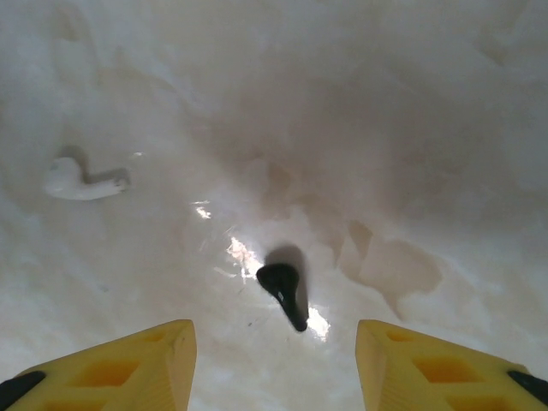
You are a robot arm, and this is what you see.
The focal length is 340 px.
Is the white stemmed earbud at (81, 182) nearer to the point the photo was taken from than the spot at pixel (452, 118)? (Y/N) N
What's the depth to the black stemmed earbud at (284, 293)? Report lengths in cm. 12.5 centimeters
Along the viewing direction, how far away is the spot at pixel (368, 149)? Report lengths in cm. 11.4 centimeters
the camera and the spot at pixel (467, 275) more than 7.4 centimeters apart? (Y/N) Y
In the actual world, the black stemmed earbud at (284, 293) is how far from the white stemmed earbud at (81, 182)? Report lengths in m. 0.096 meters
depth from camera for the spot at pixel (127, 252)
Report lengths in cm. 14.9 centimeters
